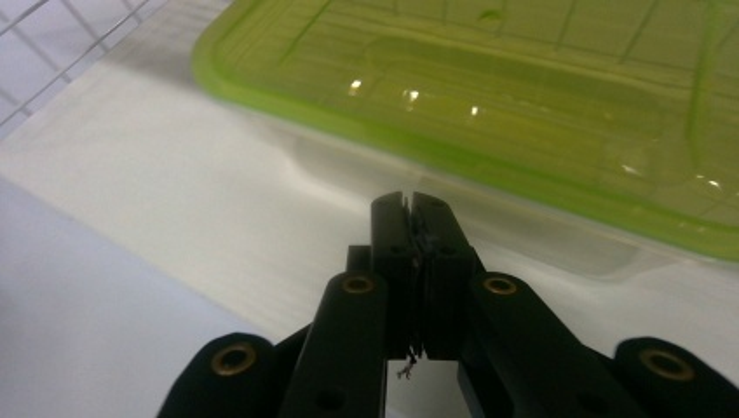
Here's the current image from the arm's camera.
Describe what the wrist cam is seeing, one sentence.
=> A black gripper with its jaws together is in front of a clear plastic container with a translucent green lid, on a white surface with a white wire rack at the upper left.
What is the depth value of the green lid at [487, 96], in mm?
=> 166 millimeters.
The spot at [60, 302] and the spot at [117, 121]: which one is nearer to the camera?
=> The spot at [60, 302].
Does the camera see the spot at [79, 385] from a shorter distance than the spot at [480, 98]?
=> Yep.
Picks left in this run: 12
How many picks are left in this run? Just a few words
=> 12 picks left
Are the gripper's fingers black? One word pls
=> Yes
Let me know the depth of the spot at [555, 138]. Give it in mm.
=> 148 millimeters.
